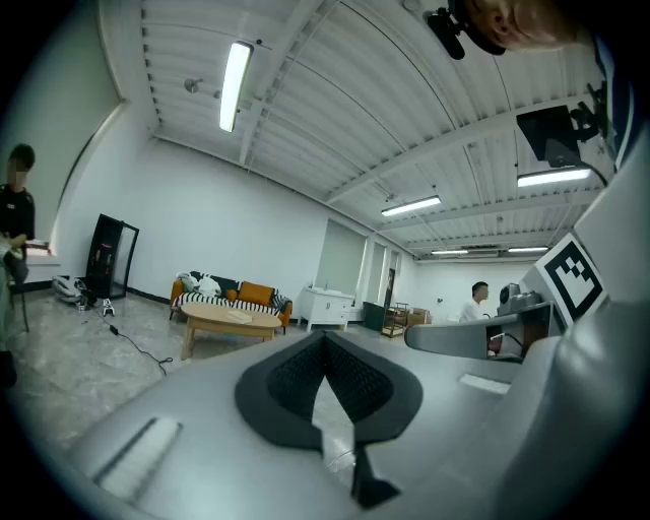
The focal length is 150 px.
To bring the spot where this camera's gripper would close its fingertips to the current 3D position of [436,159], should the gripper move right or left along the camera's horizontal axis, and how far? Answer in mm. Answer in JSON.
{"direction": "right", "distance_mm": 1588}

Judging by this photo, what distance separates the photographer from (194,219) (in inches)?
81.65

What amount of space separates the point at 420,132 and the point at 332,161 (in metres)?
1.395

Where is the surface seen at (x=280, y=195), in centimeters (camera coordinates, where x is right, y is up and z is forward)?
(-86.7, 125.4, 293.2)

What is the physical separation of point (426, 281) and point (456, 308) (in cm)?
148.5

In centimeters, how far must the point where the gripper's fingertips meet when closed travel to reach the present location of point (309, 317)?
283.9

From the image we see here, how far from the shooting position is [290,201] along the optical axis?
120.12 inches

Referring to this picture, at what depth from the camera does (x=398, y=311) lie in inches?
150.17

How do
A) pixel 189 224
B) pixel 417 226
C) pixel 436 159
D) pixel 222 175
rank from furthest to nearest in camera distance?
pixel 417 226, pixel 222 175, pixel 189 224, pixel 436 159

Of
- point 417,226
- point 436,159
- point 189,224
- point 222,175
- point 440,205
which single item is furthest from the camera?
point 417,226

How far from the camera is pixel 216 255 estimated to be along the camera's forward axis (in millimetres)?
2282

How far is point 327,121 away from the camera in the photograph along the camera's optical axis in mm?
1563

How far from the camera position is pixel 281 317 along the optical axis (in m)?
2.201

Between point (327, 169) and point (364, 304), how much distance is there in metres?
3.293

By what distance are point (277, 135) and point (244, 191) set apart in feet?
3.862

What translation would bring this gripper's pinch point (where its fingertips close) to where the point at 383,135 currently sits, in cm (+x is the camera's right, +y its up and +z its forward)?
(76.2, 162.5, 149.1)

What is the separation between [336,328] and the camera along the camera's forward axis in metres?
3.208

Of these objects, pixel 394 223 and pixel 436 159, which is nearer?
pixel 436 159

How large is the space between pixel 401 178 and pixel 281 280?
2.862 metres

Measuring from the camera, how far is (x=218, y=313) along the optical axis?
1.239m

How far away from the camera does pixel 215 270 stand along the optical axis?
2262 millimetres

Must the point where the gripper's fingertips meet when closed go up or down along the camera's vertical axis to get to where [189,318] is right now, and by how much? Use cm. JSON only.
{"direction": "down", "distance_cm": 45.8}

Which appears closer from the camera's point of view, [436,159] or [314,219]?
[436,159]

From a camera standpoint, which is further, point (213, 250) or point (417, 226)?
point (417, 226)

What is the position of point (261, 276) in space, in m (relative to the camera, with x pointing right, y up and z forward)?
(-1.138, -0.359, 2.691)

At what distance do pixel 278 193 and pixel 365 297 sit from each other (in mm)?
3407

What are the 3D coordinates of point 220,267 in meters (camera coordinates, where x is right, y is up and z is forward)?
(-1.732, -0.176, 2.310)
